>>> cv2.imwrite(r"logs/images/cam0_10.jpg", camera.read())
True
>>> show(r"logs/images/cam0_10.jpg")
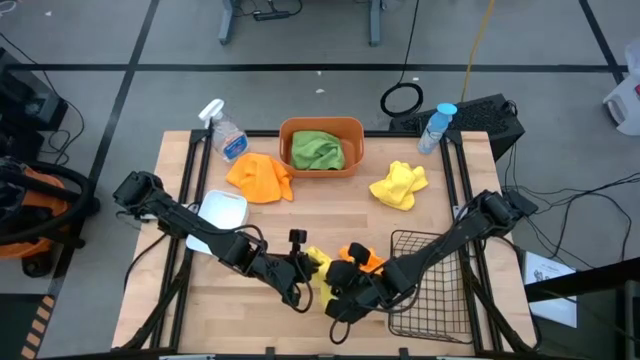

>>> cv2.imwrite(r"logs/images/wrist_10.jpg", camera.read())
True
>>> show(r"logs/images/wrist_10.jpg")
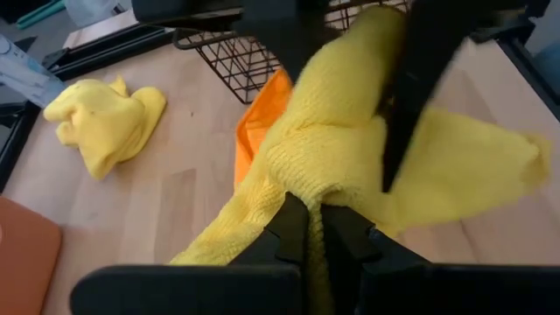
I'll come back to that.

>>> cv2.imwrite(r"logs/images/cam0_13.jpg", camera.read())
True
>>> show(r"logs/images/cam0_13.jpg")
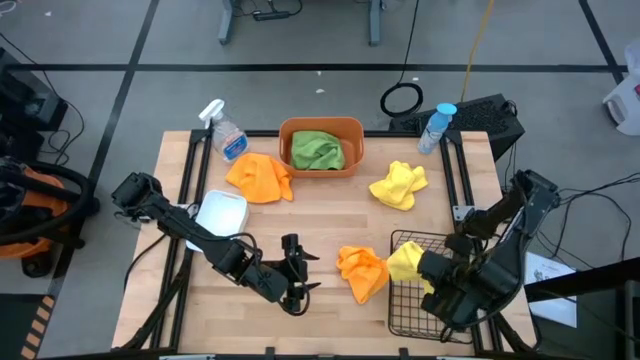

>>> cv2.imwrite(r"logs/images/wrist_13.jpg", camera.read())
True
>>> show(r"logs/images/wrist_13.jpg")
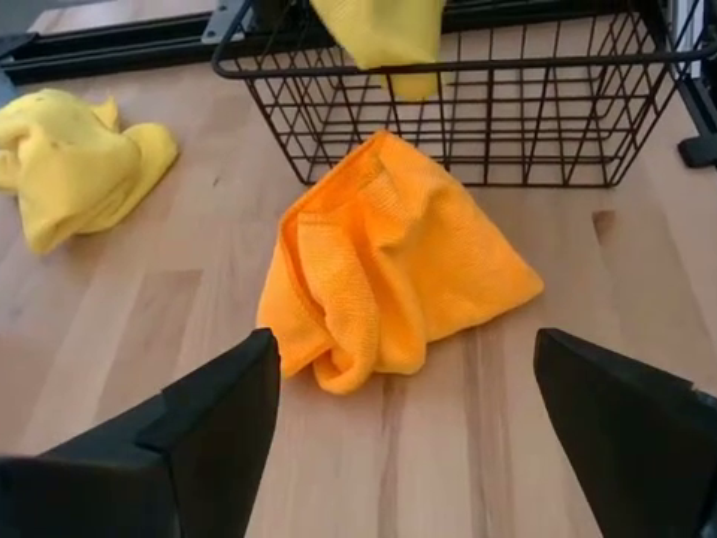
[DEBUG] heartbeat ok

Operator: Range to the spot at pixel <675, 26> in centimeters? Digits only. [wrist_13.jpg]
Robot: 40.1
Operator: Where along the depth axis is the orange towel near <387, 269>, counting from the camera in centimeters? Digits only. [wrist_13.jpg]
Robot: 25.4
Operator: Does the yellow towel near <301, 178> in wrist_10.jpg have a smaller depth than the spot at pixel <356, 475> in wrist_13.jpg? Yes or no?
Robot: yes
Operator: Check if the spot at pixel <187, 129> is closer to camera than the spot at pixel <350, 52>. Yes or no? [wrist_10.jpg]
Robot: no
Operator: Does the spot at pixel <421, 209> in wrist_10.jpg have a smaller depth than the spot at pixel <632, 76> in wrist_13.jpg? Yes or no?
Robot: yes
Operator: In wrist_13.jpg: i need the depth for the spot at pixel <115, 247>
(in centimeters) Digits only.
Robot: 40.1
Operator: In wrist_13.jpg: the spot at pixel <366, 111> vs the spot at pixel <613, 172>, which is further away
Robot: spot at pixel <366, 111>
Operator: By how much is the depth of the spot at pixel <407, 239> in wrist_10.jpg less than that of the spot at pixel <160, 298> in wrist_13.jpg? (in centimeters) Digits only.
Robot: 11.2
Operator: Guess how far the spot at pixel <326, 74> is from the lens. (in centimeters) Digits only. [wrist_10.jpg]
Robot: 9.8
